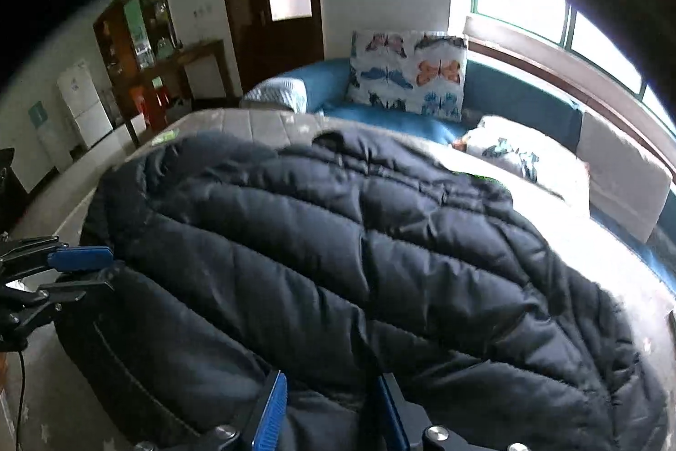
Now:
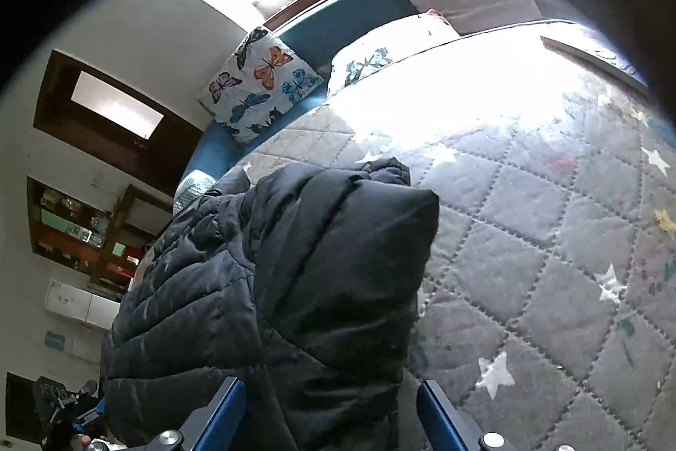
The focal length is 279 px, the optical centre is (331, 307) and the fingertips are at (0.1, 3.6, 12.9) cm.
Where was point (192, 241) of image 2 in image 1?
[504, 244]
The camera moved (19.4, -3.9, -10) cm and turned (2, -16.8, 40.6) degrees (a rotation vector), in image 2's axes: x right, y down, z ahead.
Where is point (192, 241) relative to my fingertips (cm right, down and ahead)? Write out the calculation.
Match in image 1: (504, 244)
Lens distortion: too large to triangulate
Depth by eye ≈ 18.7 cm
Right of the camera ≈ -10.4 cm
Down from the camera ≈ -4.9 cm
From the fingertips = (right, down, depth) - fingertips = (-10.4, -4.9, 18.7) - (0.1, 3.6, 12.9) = (-10.5, -8.5, 5.8) cm
Between the fingers? no
